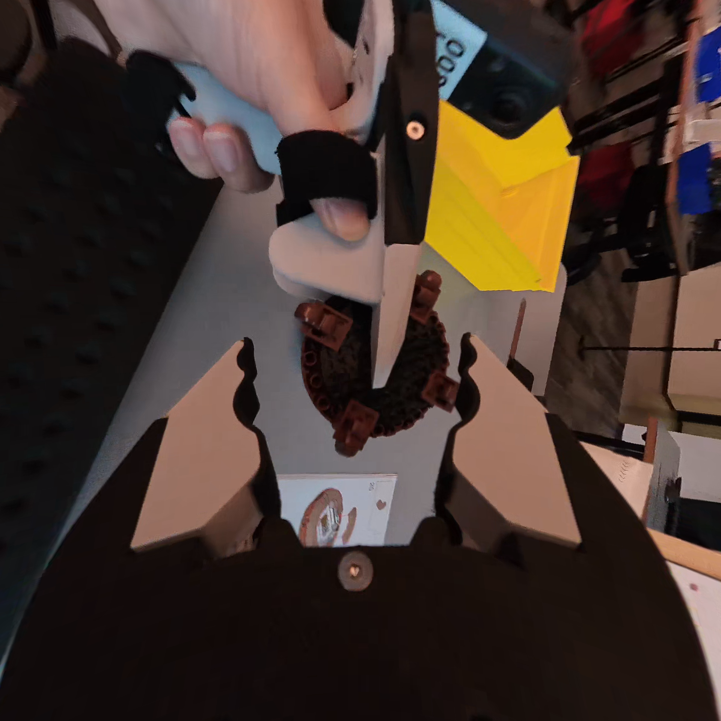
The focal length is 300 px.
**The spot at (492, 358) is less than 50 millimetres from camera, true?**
no

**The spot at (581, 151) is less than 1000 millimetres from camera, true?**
no

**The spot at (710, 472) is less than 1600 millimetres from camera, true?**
no

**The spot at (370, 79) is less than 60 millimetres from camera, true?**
no

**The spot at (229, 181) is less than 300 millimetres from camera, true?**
yes

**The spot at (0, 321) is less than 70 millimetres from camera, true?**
no

